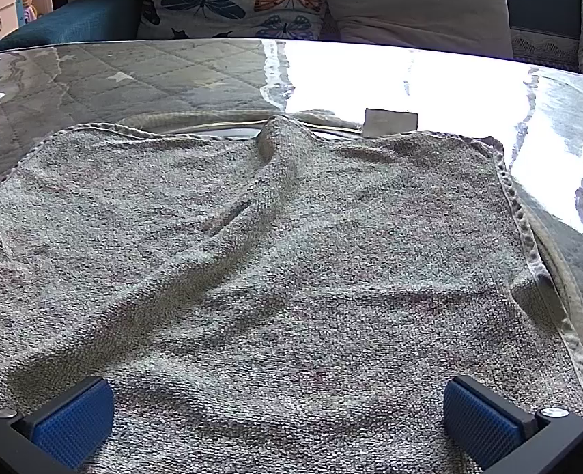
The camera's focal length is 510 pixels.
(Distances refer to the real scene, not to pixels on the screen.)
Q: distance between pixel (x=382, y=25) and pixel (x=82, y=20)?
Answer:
I get 2.9 ft.
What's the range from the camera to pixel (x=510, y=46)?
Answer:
That's 4.9 ft.
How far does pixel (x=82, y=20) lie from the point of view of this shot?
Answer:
Roughly 4.0 ft.
